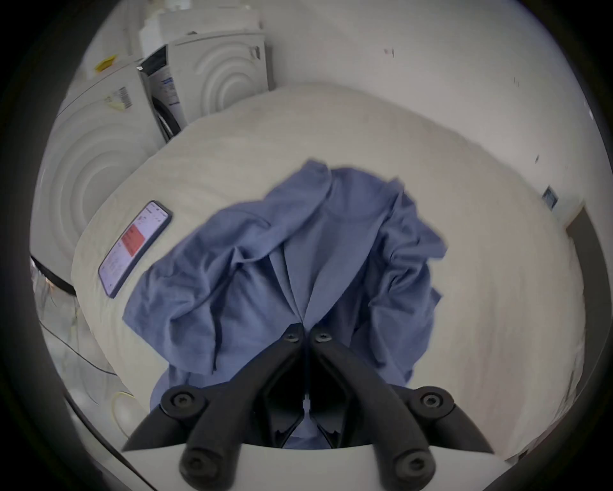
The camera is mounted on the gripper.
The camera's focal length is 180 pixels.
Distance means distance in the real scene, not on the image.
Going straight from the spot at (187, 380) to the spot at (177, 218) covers 206 mm.
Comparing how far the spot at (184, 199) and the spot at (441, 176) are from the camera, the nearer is the spot at (184, 199).
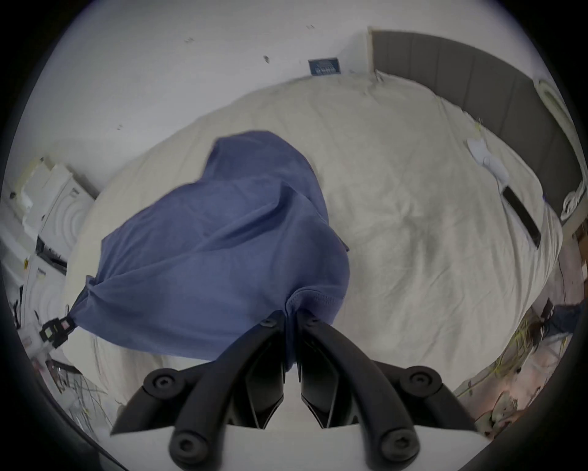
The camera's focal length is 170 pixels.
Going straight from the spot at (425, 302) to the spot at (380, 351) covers 74 mm.
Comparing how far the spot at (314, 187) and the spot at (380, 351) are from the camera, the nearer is the spot at (380, 351).
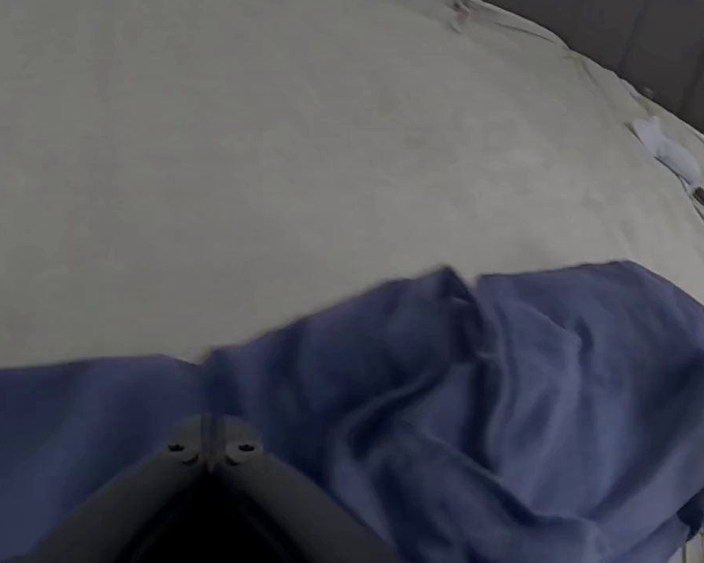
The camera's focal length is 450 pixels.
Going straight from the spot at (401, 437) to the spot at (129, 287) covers 132 mm.
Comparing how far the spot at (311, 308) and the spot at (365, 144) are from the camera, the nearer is the spot at (311, 308).
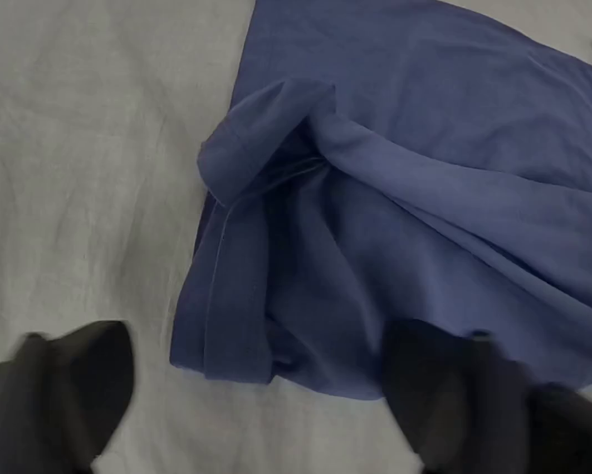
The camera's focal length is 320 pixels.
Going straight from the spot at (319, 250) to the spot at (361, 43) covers 148 mm.
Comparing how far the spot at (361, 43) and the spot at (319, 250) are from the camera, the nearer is the spot at (319, 250).
